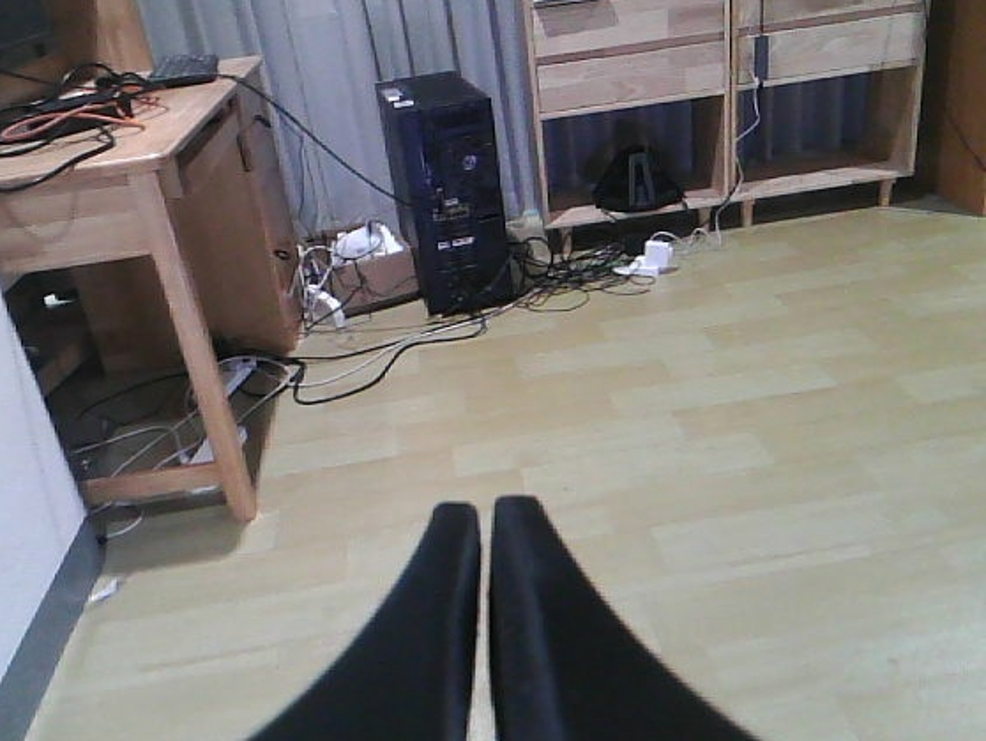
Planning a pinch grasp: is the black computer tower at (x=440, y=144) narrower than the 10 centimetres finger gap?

no

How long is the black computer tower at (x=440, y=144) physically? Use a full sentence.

The true length of the black computer tower at (x=440, y=144), not its pixel size, is 70 centimetres.

